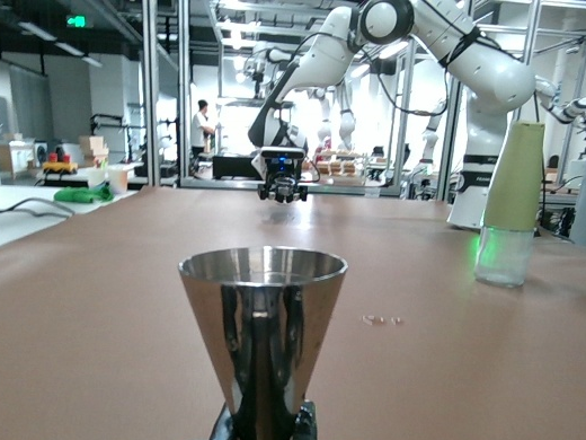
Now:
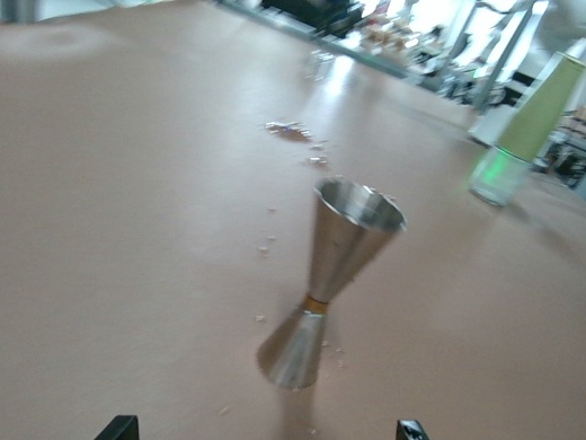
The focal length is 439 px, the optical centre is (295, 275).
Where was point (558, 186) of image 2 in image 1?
[560, 244]
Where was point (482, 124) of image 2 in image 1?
[456, 211]
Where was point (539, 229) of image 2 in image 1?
[573, 297]
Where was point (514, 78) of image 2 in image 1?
[466, 161]
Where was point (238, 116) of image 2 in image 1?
hidden
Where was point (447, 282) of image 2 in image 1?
[514, 411]
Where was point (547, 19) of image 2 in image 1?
[472, 106]
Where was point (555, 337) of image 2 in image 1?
out of view
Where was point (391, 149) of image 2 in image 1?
[377, 264]
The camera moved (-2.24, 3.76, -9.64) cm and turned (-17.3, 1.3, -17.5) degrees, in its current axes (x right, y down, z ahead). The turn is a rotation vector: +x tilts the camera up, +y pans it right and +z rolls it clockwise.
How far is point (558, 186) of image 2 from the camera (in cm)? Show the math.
Match in image 1: (560, 244)
Lens distortion: small
With the camera's turn undone = (560, 244) rotated by (17.3, -1.3, 17.5) degrees = (574, 192)
Parallax in x = 574 − 558 = 16 px
Pixels from centre = 574 − 295 = 279 px
Depth = (focal length × move right − pixels from centre × move ahead) ÷ parallax = (439 × (-2.24) − 279 × (-9.64)) ÷ 16 = (-983.36 − (-2689.56)) ÷ 16 = 1706.2 ÷ 16 = 106.6 cm
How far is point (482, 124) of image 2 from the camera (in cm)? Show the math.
Match in image 1: (456, 211)
Lens distortion: small
With the camera's turn undone = (456, 211) rotated by (17.3, -1.3, 17.5) degrees = (490, 125)
Parallax in x = 490 − 482 = 8 px, too small to triangulate
Depth ≈ 117.3 cm
